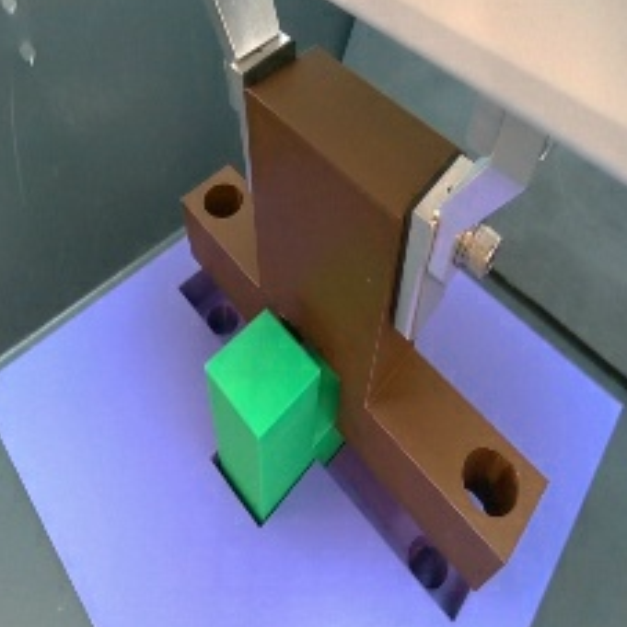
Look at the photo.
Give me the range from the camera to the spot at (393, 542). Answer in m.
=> 0.201 m.
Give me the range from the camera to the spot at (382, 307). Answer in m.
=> 0.126 m.
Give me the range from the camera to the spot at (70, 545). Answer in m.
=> 0.170 m.
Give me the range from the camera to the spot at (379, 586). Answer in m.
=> 0.171 m.
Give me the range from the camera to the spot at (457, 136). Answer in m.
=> 0.350 m.
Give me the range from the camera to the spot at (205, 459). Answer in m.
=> 0.193 m.
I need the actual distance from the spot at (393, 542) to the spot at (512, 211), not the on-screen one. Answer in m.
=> 0.223 m.
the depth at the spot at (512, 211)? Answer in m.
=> 0.330 m.
